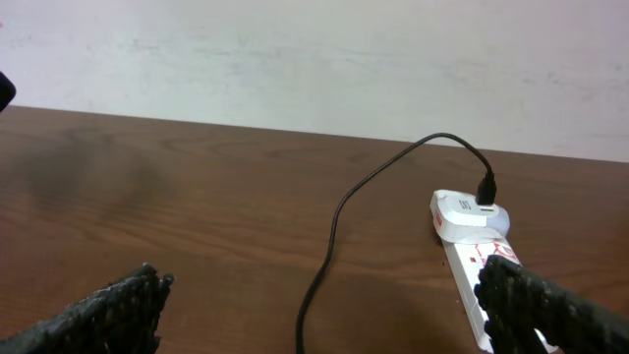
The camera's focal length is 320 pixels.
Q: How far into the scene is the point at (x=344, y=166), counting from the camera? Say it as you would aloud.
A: five hundred seven millimetres
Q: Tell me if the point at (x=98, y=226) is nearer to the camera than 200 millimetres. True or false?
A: false
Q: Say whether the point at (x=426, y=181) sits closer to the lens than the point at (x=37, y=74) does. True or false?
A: true
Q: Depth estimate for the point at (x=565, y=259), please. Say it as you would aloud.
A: three hundred forty-seven millimetres
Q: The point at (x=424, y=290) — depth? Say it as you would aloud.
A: three hundred two millimetres
